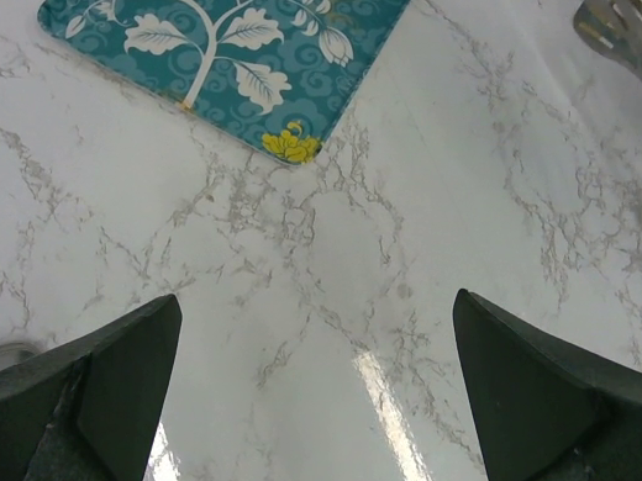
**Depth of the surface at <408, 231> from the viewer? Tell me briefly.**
Along the camera's viewing axis, the surface at <408, 231> is 0.417 m out.

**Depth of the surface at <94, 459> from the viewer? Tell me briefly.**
Along the camera's viewing axis, the surface at <94, 459> is 0.093 m out.

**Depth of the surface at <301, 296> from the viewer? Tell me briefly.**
Along the camera's viewing axis, the surface at <301, 296> is 0.384 m out.

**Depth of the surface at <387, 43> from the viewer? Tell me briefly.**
Along the camera's viewing axis, the surface at <387, 43> is 0.472 m out.

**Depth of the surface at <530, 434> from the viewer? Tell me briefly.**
Along the camera's viewing axis, the surface at <530, 434> is 0.094 m out.

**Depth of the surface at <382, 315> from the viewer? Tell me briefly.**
Along the camera's viewing axis, the surface at <382, 315> is 0.391 m out.

